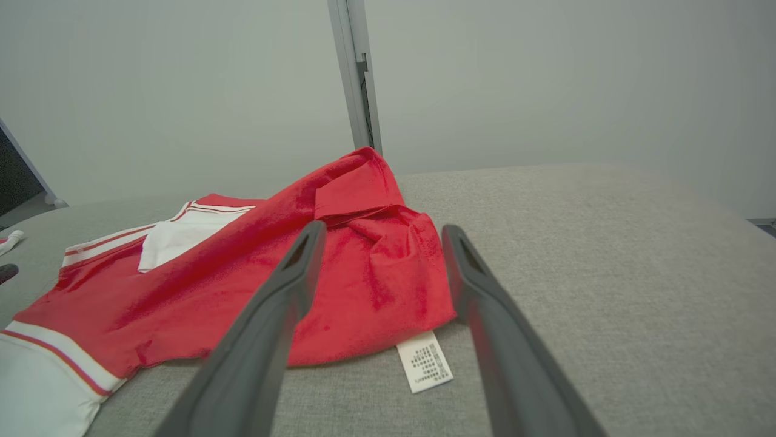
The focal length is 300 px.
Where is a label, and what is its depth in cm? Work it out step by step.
Pixel: (424, 362)
Edge pixels: (414, 337), (433, 386)
Size in pixels = sqrt((433 - 414)^2 + (386 - 337)^2) = 53 px
Physical size ≈ 2.9 cm
Distance from the camera = focal length * physical size / size in pixels = 300 * 2.9 / 53 = 16.4 cm
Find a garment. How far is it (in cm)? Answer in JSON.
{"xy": [242, 273], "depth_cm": 25.0}
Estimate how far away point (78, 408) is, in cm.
17.1
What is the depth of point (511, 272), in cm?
22.8
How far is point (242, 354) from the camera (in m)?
0.058
